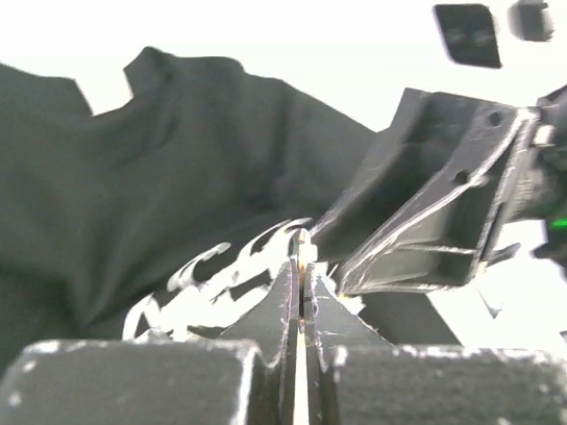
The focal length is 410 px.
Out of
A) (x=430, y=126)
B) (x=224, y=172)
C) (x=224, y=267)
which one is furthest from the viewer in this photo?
(x=224, y=172)

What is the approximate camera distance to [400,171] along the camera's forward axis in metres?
0.238

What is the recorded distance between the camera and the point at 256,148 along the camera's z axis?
16.15 inches

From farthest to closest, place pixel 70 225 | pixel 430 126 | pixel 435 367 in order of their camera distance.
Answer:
pixel 70 225, pixel 430 126, pixel 435 367

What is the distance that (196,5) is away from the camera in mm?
476

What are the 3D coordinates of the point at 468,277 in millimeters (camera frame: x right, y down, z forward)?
(106, 37, 225)

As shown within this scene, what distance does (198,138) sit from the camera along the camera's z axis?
14.52 inches

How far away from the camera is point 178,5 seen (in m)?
0.454

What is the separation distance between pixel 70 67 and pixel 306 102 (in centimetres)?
27.3

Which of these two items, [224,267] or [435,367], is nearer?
[435,367]

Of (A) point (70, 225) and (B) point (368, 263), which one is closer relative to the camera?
(B) point (368, 263)

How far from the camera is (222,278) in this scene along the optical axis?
12.36 inches

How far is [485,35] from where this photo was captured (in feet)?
0.680

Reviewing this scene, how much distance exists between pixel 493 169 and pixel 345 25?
620 millimetres

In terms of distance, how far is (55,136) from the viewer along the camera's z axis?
0.283m

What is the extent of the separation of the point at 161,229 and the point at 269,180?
0.124 meters

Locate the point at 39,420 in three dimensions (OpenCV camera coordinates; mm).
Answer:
(-19, 16, 31)

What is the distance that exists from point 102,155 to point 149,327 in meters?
0.129

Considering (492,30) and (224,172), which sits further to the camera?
(224,172)

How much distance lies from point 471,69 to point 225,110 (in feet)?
0.778

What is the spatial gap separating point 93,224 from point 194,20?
0.288 metres

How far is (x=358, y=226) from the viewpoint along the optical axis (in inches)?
9.33

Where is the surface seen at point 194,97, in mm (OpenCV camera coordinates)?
(-82, -107, 386)
